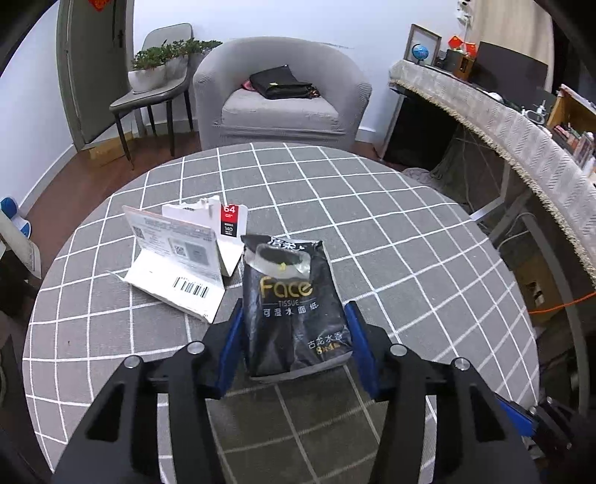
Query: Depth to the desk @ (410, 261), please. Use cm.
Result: 17
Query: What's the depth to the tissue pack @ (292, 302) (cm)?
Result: 11
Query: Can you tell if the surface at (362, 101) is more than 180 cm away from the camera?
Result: No
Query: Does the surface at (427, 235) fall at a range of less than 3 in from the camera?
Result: No
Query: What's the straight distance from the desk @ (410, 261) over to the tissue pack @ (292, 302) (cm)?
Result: 11
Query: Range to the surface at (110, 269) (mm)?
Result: 132
